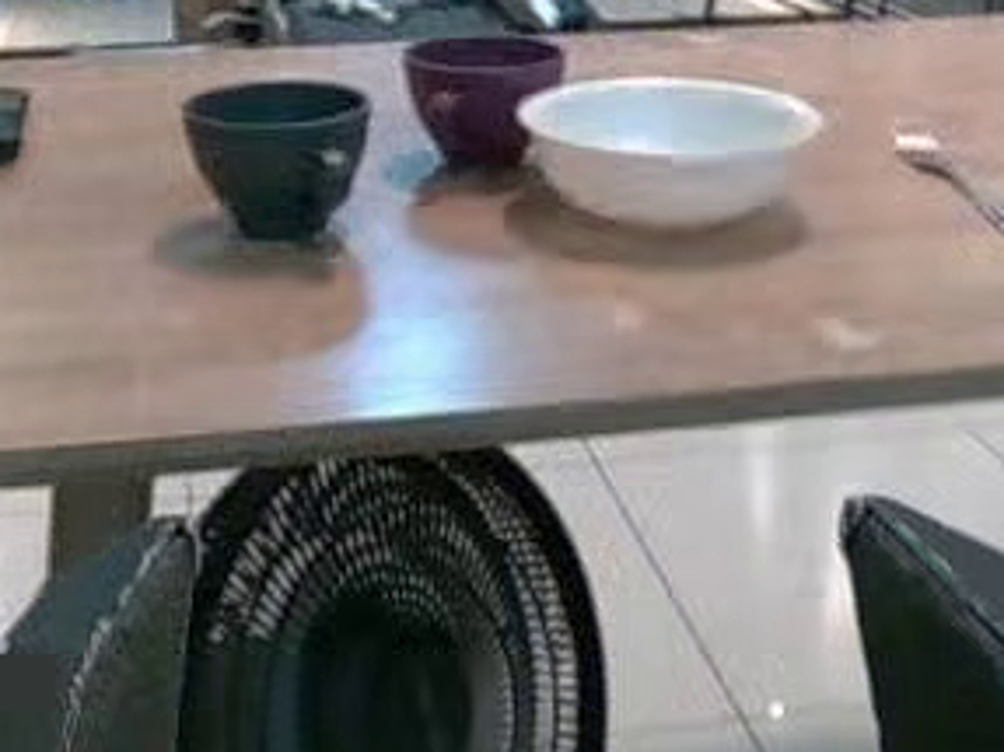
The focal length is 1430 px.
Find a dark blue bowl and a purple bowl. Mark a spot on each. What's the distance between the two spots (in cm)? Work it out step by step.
Dark blue bowl: pixel (278, 159), depth ≈ 69.4 cm
Purple bowl: pixel (484, 96), depth ≈ 82.0 cm
Gap in the image plane ≈ 12.1 cm
Depth gap = 82.0 - 69.4 = 12.6 cm
Straight-line distance = sqrt(gap in the image plane^2 + depth gap^2) = sqrt(12.1^2 + 12.6^2) = 17.5 cm
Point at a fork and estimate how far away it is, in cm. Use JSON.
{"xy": [970, 180], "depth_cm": 81.8}
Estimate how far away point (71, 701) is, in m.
0.083
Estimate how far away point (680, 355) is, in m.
0.603
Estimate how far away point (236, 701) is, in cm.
76.6
